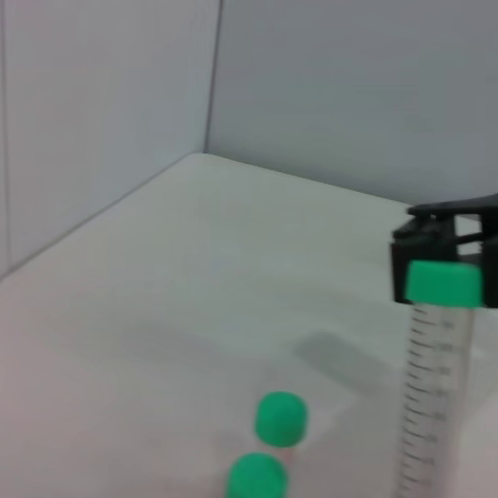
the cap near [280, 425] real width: 2 centimeters.
